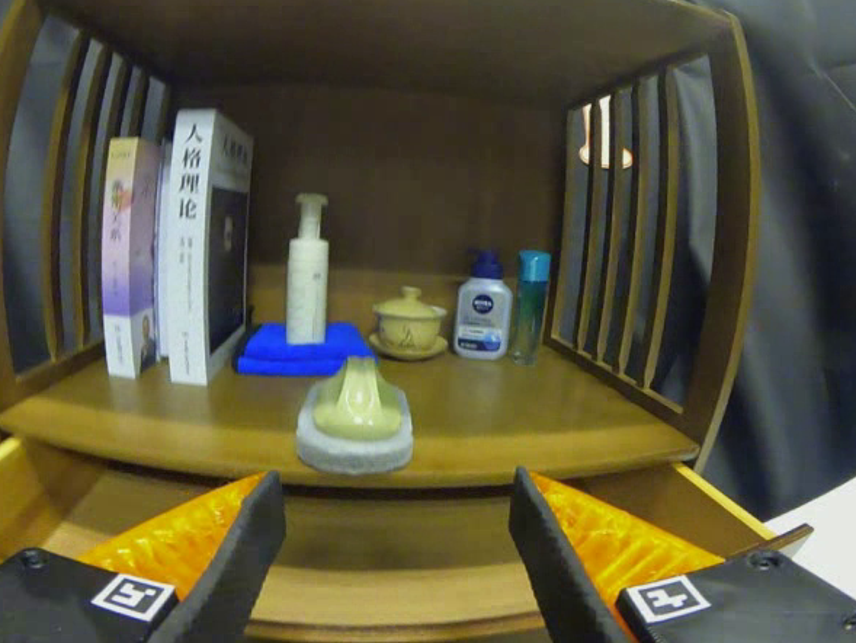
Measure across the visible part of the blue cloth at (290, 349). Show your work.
Actual size ≈ 12.6 cm
Opposite edges: (243, 349), (371, 349)
Apparent size = 371 − 243 = 128 px
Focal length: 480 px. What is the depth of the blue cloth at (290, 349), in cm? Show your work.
Distance = focal length × actual size ÷ apparent size = 480 × 12.6 ÷ 128 = 47.2 cm
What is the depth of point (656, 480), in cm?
31.2
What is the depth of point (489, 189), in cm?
60.8
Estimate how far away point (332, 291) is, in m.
0.603
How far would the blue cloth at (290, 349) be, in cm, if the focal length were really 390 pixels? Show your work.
Distance = focal length × actual size ÷ apparent size = 390 × 12.6 ÷ 128 = 38.4 cm
